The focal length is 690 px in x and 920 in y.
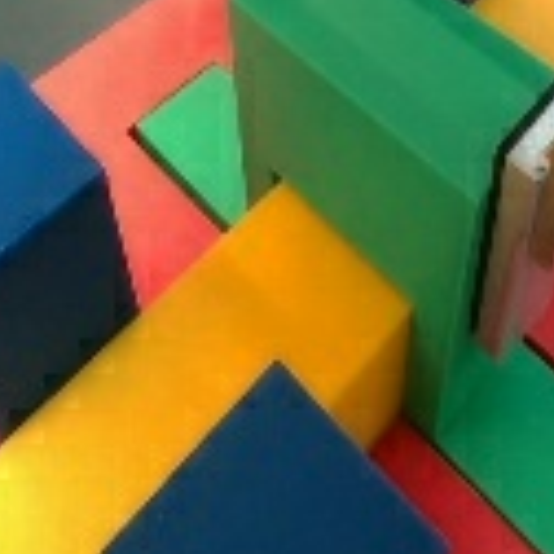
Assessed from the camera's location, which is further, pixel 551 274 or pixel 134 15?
pixel 134 15

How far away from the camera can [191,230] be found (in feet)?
0.592

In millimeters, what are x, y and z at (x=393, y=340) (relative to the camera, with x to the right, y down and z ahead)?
(22, 9, 128)

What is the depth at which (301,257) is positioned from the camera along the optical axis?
0.448 feet

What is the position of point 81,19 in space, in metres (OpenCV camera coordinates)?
(-0.084, -0.084, 0.315)

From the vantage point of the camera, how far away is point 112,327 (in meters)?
0.132

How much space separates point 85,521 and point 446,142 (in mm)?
75

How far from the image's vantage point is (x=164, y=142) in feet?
0.651

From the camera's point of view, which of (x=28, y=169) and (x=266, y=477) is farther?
(x=28, y=169)

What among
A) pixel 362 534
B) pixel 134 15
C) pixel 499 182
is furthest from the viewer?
pixel 134 15

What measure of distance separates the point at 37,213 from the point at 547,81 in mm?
86

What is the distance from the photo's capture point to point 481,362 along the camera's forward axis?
14.5 cm

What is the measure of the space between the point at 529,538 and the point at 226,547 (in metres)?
0.081

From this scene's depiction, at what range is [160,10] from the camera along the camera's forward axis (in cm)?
22.6

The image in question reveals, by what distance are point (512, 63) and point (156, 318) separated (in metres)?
0.074

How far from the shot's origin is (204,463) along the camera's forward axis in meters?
0.086

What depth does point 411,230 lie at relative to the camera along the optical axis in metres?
0.120

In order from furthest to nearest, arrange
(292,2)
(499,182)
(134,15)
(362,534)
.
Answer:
1. (134,15)
2. (292,2)
3. (499,182)
4. (362,534)

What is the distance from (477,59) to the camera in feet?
0.404

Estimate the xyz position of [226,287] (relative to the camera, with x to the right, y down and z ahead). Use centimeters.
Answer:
(-0.9, 0.2, 13.3)

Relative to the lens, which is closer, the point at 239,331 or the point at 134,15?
the point at 239,331

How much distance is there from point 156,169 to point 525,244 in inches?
4.42
